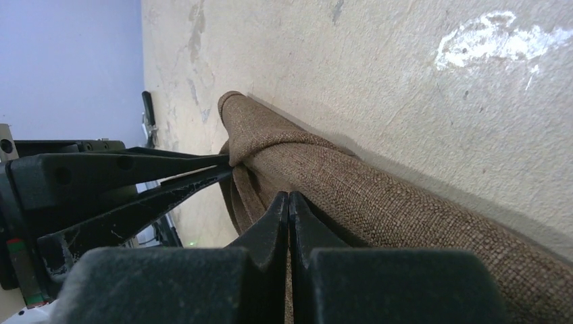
Query: What's the depth of the point at column 367, row 96 in this frame?
Result: 11.8 cm
Query: Does the point at column 150, row 89 or the point at column 359, row 196 sit farther from the camera?
Result: the point at column 150, row 89
Query: What's the distance to the point at column 159, row 59 from the camera position?
Result: 41.6 cm
Query: the depth at the point at column 480, row 132?
Result: 8.6 cm
Query: Guess how far the point at column 31, row 289 is from the lens.
Result: 12.0 cm
Query: From the point at column 359, row 196, how far is the point at column 367, row 96?
Result: 4.2 cm
Query: how far between the point at column 480, row 132 and the point at column 31, row 289
Result: 17.8 cm
Query: Camera distance of the point at column 476, row 55?
Result: 8.4 cm
